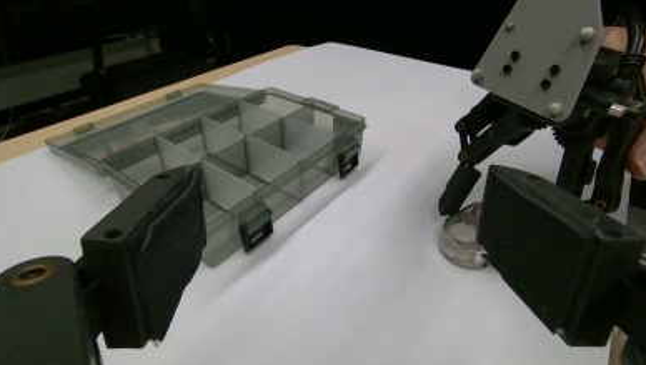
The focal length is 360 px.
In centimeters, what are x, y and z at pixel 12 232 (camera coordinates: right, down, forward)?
(-23.8, 3.8, 27.3)

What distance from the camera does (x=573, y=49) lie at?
16.5cm

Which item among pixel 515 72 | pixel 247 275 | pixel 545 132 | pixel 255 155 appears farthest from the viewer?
pixel 545 132

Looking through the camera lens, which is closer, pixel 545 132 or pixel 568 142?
pixel 568 142

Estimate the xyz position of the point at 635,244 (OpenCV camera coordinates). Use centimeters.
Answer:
(5.7, 1.1, 6.6)

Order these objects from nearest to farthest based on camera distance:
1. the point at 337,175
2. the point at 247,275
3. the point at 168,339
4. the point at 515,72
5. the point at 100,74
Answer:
the point at 515,72
the point at 168,339
the point at 247,275
the point at 337,175
the point at 100,74

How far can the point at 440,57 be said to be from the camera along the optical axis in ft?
3.615

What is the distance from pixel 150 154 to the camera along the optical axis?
0.320 m

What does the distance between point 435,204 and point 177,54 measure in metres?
1.288

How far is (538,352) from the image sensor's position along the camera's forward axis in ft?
0.666

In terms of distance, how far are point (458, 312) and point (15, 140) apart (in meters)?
0.487

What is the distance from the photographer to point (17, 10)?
1534 millimetres

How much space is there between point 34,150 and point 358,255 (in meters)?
0.367

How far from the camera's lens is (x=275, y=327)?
213 mm

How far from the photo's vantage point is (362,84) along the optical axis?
0.535 m

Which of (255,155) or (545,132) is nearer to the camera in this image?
(255,155)

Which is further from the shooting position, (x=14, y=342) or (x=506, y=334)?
(x=506, y=334)

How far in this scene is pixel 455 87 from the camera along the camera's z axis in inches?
21.00

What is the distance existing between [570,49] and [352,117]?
206 mm

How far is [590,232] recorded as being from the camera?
6.7 cm

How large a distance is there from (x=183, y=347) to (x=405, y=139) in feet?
0.978

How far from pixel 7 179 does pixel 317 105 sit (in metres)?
0.299

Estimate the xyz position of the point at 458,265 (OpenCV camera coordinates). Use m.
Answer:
(0.095, 0.059, 0.254)
